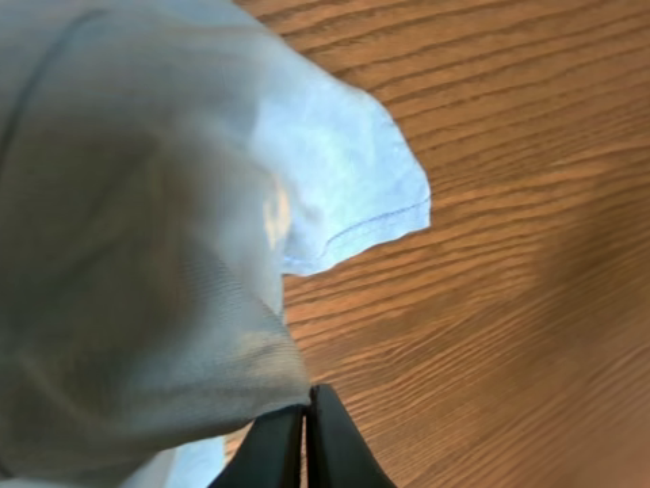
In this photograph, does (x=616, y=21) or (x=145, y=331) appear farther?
(x=616, y=21)

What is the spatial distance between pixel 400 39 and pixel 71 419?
7.78 inches

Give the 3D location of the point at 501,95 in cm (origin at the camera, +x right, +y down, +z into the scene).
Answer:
(9.0, -7.6, 22.8)

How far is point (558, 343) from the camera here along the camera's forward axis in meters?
0.300

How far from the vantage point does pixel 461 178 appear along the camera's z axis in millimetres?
228

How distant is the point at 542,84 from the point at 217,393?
0.227m

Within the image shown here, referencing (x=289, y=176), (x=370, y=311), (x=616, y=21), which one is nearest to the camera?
(x=289, y=176)

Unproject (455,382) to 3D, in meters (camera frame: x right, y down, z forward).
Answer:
(0.076, 0.082, 0.261)

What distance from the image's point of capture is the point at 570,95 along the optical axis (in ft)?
0.825

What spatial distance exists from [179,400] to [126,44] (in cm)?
11.7

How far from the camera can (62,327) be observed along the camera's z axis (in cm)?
15.0

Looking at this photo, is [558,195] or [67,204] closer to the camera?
[67,204]

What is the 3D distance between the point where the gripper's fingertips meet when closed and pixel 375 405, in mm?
154

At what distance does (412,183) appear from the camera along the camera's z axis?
20.9cm

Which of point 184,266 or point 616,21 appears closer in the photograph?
point 184,266

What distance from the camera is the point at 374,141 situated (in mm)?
192

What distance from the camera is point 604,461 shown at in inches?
14.41

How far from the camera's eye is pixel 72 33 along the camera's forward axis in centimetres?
13.7

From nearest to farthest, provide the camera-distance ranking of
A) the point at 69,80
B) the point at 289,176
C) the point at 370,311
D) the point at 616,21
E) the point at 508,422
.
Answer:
1. the point at 69,80
2. the point at 289,176
3. the point at 370,311
4. the point at 616,21
5. the point at 508,422

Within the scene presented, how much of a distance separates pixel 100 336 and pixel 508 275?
21.7cm

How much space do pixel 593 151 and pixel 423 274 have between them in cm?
14.0

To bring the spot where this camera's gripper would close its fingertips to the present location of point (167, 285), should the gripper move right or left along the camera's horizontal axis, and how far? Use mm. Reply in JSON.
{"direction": "left", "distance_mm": 48}

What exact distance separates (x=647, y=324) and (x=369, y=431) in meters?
0.255

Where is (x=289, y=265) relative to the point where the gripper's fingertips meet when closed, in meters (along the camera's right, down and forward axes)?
(-0.011, -0.025, 0.094)

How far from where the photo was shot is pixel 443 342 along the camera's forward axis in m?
0.248

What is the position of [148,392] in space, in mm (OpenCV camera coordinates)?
(-55, 46, 135)

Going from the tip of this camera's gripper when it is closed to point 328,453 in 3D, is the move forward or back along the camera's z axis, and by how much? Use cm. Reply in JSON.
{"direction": "back", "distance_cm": 3.2}
